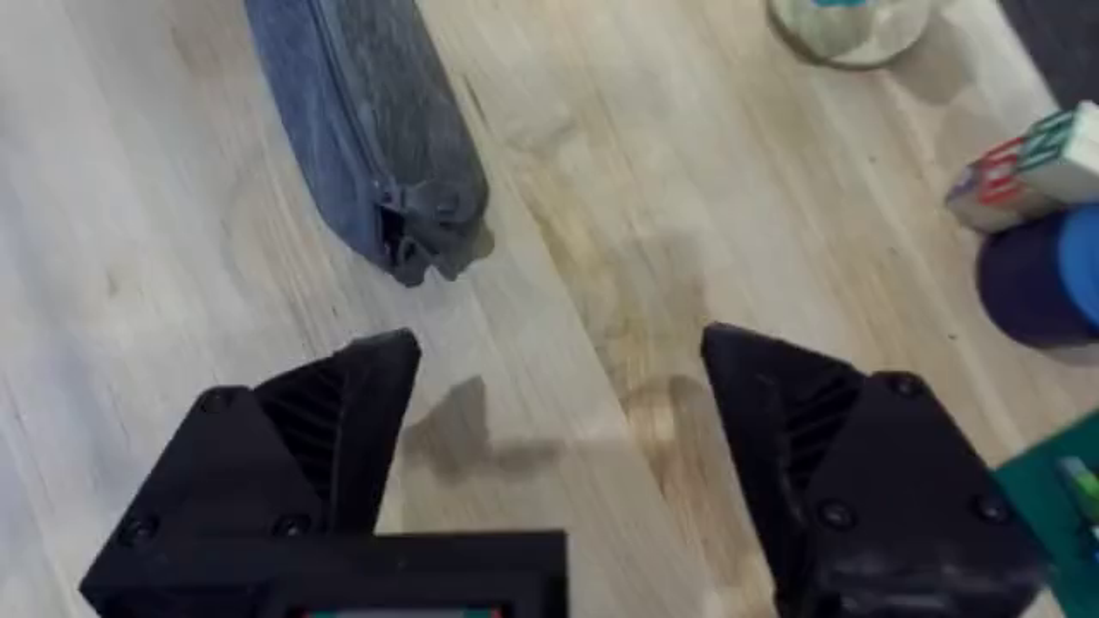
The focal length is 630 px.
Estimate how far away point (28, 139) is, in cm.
32.8
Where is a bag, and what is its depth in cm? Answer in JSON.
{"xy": [352, 103], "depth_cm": 25.3}
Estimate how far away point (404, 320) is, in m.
0.33
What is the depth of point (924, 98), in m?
0.37
